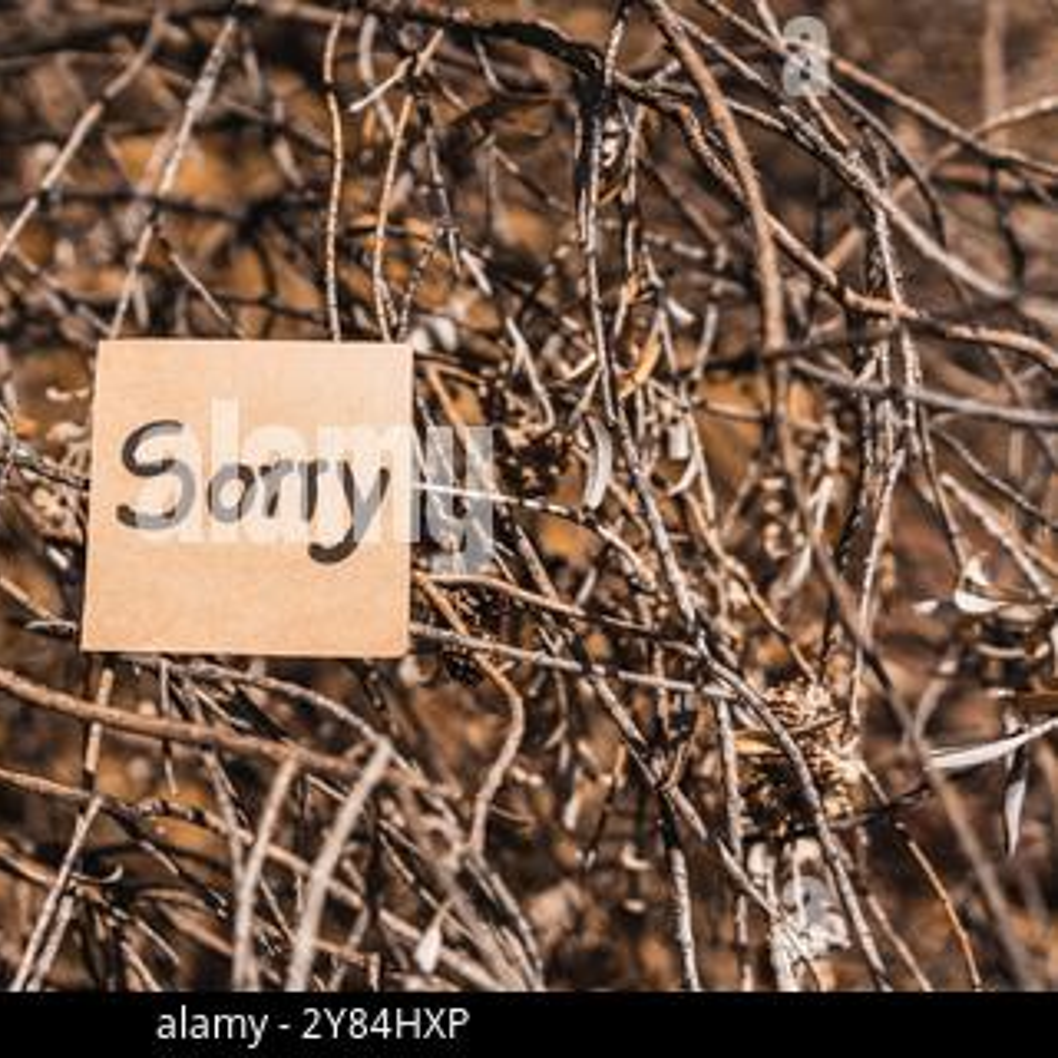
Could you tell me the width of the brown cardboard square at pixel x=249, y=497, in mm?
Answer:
100
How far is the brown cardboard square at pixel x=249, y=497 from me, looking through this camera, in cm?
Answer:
75
